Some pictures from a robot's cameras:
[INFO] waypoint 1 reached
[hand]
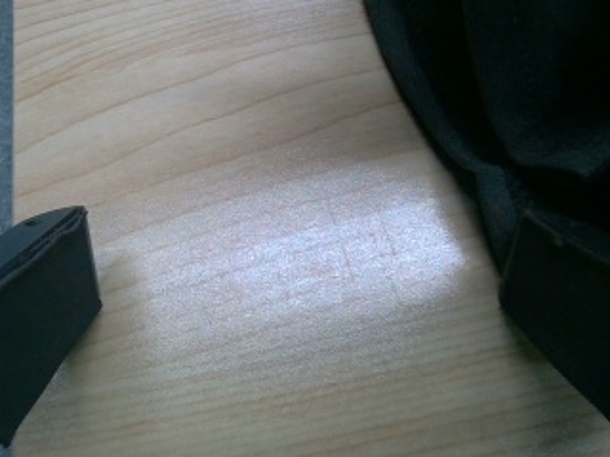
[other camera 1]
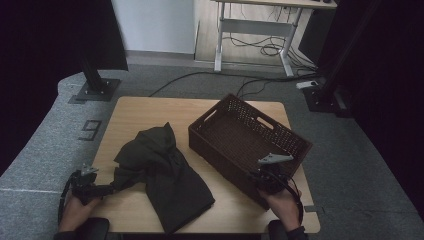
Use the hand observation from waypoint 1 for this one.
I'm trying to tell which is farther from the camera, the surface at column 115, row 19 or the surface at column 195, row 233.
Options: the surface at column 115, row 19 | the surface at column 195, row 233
the surface at column 115, row 19
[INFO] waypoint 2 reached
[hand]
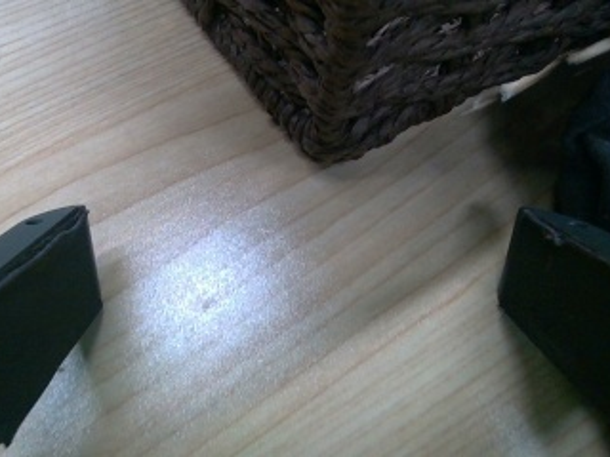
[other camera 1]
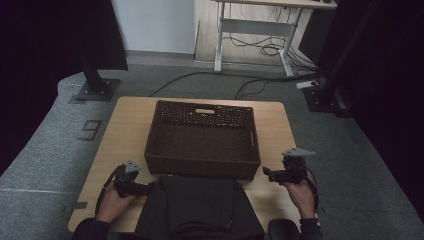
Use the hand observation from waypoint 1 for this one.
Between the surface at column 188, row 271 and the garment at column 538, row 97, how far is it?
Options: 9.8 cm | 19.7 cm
9.8 cm
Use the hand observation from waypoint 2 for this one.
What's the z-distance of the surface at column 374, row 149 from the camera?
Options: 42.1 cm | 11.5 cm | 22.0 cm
11.5 cm
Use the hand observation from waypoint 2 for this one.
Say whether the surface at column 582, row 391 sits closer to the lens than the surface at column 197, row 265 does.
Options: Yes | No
Yes
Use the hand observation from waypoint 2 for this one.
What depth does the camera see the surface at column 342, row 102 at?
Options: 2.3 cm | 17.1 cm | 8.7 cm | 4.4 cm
8.7 cm
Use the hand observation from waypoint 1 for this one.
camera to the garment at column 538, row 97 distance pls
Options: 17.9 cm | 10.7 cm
10.7 cm
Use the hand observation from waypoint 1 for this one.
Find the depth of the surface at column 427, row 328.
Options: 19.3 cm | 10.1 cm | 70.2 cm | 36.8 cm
10.1 cm
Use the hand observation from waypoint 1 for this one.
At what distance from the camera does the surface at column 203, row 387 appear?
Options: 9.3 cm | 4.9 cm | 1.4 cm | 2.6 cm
9.3 cm
